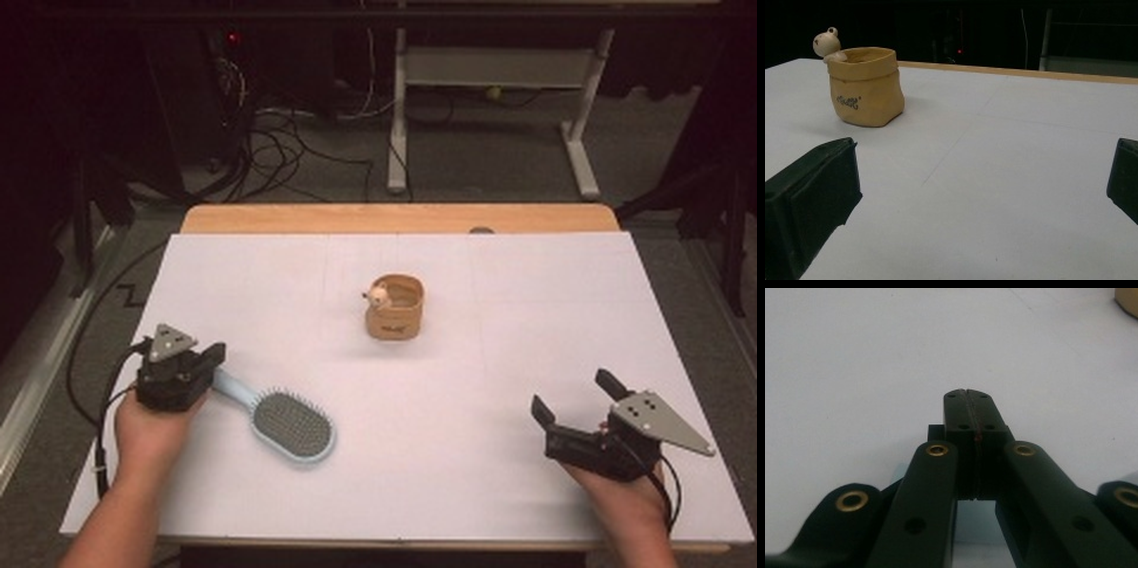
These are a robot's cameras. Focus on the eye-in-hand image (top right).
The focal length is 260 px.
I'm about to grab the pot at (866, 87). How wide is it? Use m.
0.077 metres.
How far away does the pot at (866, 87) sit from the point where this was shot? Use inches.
10.7 inches.
